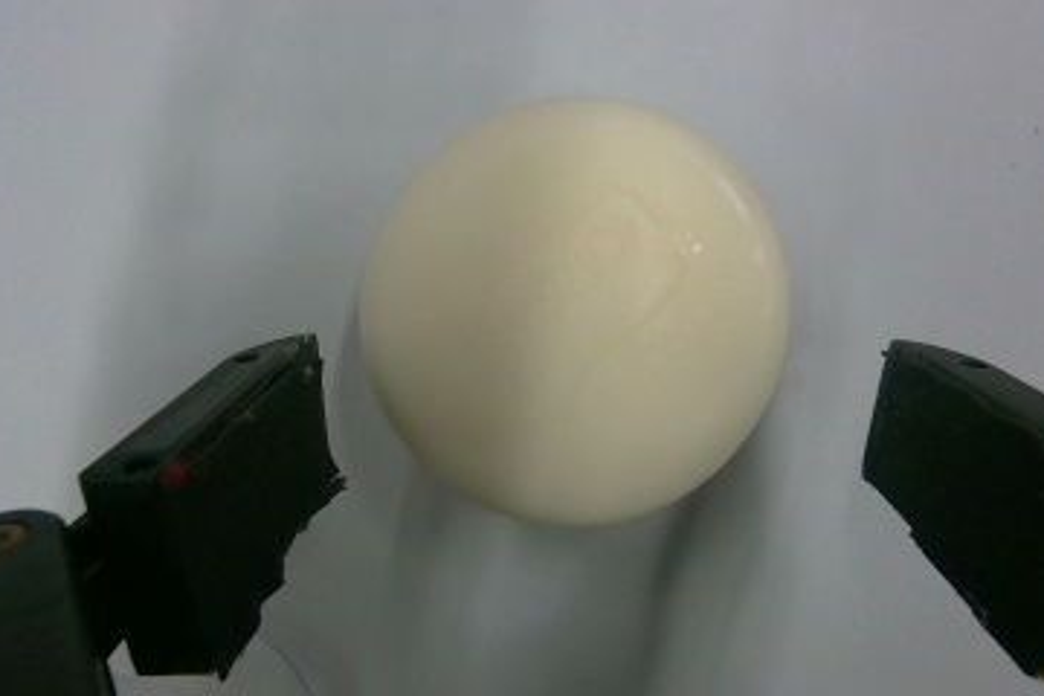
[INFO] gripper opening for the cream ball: 0.064 m
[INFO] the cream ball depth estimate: 0.090 m
